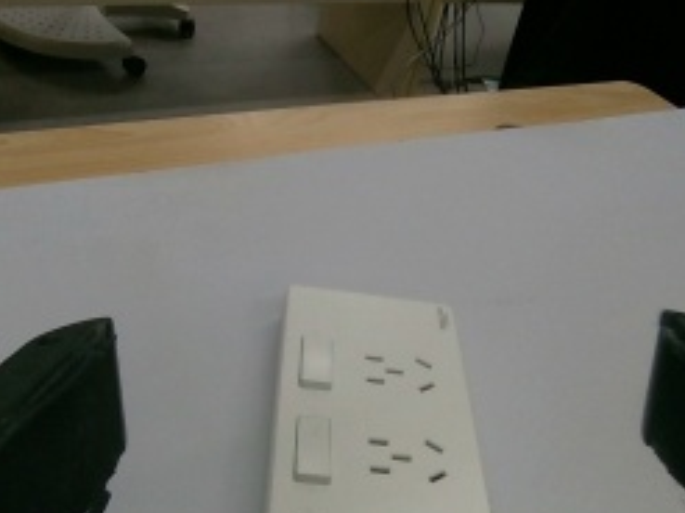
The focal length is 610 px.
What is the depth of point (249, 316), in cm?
31.2
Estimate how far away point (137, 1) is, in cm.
133.6
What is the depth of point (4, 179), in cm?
38.7
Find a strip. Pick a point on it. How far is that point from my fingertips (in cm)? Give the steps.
Where the fingertips would meet: pixel (375, 341), depth ≈ 11.2 cm
Strip: pixel (371, 483), depth ≈ 22.9 cm
Ahead = object depth − fingertip depth = 22.9 − 11.2 = 11.7 cm
Right of the fingertips ≈ 1.0 cm
Down from the fingertips ≈ 6.1 cm
Distance = √(ahead² + right² + down²) = √(11.7² + 1.0² + 6.1²) = 13.2 cm
